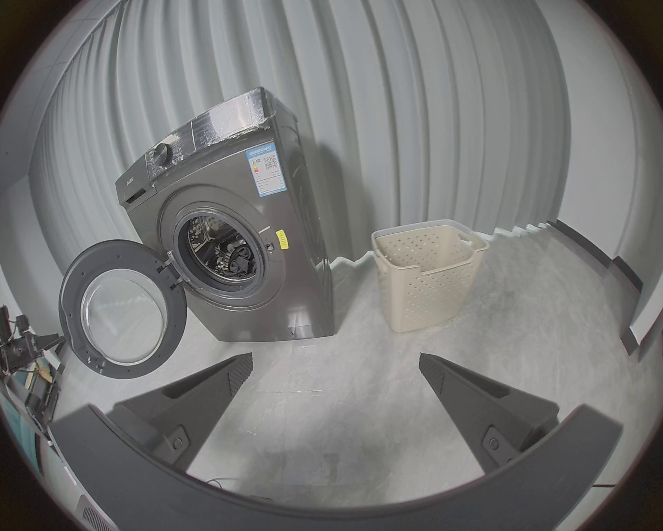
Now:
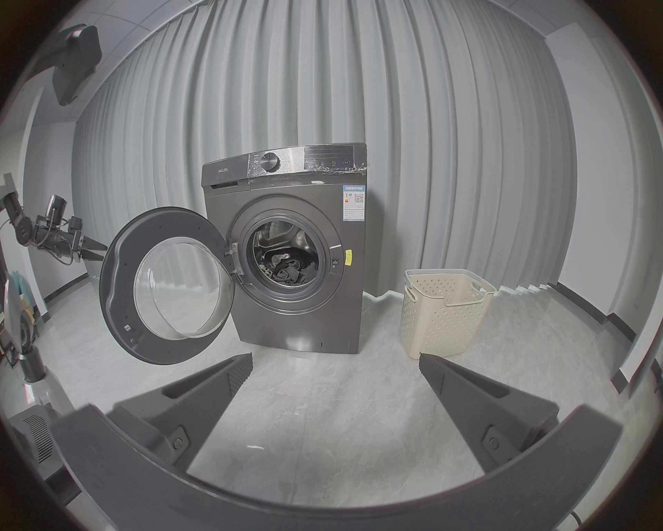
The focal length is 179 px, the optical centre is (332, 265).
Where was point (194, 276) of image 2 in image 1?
hidden
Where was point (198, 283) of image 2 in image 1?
hidden
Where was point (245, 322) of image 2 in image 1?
[213, 324]
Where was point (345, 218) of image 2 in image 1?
[262, 192]
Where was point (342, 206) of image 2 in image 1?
[253, 178]
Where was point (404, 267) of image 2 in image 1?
[378, 225]
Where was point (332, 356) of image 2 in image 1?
[308, 341]
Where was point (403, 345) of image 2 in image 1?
[384, 318]
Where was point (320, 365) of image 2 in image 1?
[297, 354]
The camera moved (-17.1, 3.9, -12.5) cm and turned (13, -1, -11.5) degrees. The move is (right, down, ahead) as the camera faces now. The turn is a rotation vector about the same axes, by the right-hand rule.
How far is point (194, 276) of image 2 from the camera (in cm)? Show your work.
Match in image 1: hidden, so can't triangulate
Estimated depth ≈ 131.8 cm
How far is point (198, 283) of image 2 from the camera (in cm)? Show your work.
Match in image 1: hidden, so can't triangulate
Estimated depth ≈ 135.3 cm
